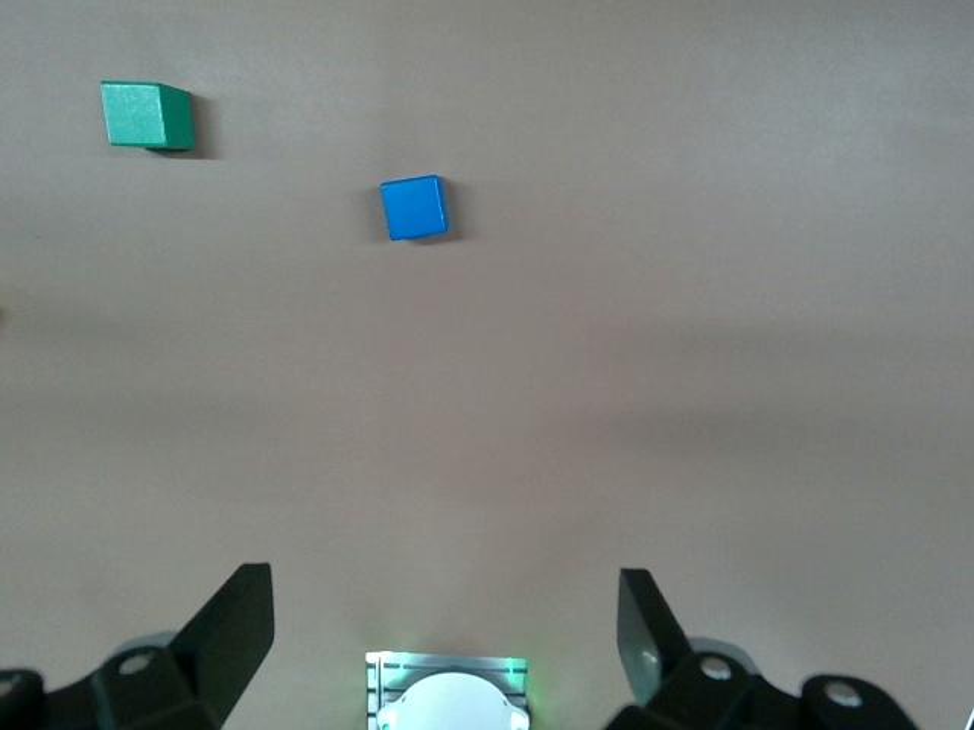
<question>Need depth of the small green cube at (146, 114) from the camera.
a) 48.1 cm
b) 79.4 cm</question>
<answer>a</answer>
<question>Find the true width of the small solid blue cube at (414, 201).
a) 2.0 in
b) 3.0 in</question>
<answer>a</answer>
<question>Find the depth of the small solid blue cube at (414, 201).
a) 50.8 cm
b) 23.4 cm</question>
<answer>a</answer>
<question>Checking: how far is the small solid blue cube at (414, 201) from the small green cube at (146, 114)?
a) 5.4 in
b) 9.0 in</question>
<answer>b</answer>
